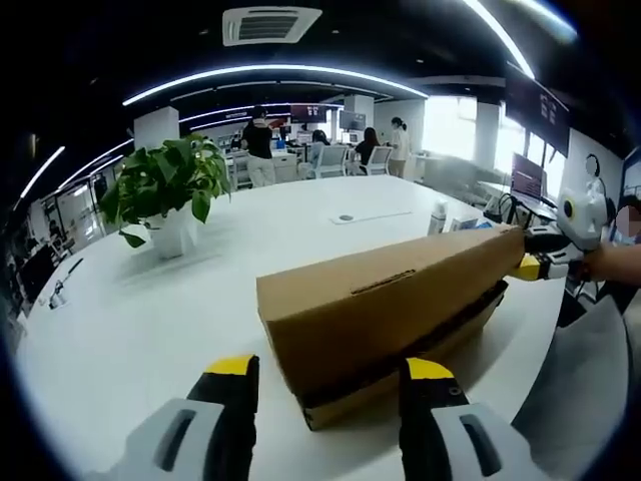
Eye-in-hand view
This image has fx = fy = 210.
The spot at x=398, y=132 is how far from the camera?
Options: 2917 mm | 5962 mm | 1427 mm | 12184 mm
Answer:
2917 mm
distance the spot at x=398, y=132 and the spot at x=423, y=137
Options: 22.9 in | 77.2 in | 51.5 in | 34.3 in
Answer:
77.2 in
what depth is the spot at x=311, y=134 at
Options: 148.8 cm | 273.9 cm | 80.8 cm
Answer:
273.9 cm
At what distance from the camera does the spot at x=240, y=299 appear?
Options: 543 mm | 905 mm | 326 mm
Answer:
326 mm
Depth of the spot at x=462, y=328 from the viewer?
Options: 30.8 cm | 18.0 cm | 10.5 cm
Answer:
18.0 cm
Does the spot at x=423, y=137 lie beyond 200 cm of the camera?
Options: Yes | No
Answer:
Yes
